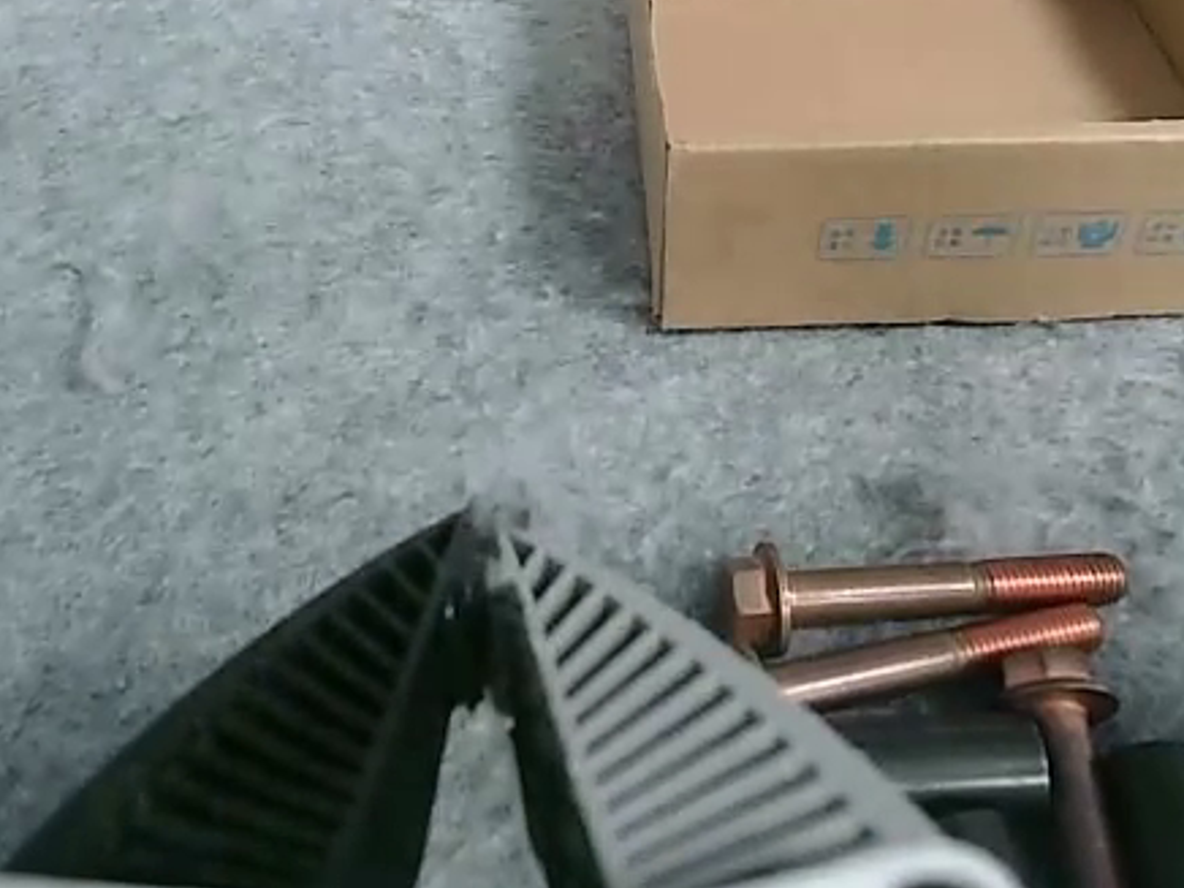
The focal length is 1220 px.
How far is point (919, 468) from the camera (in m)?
0.25
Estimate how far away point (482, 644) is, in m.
0.12
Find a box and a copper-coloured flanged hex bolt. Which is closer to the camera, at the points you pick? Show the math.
Box: pixel (973, 63), depth ~ 33.7 cm
Copper-coloured flanged hex bolt: pixel (772, 598), depth ~ 21.3 cm
Compare the depths: 21.3 < 33.7
Answer: copper-coloured flanged hex bolt
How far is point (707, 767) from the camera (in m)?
0.09
